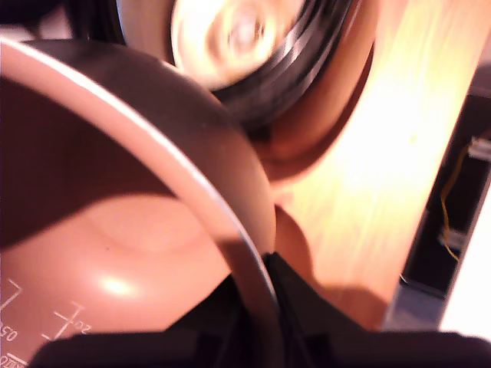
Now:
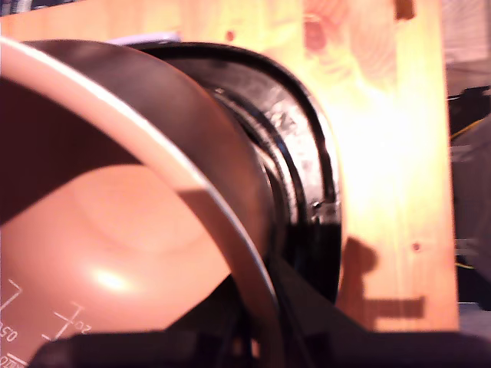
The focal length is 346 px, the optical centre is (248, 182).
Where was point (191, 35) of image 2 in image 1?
out of view
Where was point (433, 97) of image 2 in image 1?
[481, 14]
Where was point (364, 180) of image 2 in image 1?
[390, 70]
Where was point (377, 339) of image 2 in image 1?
on the gripper
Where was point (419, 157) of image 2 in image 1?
[447, 63]
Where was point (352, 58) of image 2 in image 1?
out of view
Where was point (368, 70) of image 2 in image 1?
out of view
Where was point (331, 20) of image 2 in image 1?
out of view
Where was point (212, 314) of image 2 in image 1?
on the gripper
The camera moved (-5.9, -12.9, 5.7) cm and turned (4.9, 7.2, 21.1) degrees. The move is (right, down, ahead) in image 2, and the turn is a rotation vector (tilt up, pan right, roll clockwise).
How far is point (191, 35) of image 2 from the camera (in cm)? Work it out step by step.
In image 1: out of view, so can't triangulate
Estimated depth ≈ 40.4 cm
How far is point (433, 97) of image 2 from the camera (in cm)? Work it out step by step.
In image 1: (481, 14)
Lens distortion: small
Corrected for the turn = (481, 14) rotated by (-4.9, -7.2, -21.1) degrees = (354, 0)
Shift in y = 0 − 97 = -97 px
Pixels from centre = 0 − 182 = -182 px
Depth = (focal length × move down − pixels from centre × move ahead) ÷ shift = (346 × (-12.9) − (-182) × 5.7) ÷ (-97) = (-4463.4 − (-1037.4)) ÷ (-97) = -3426 ÷ (-97) = 35.3 cm
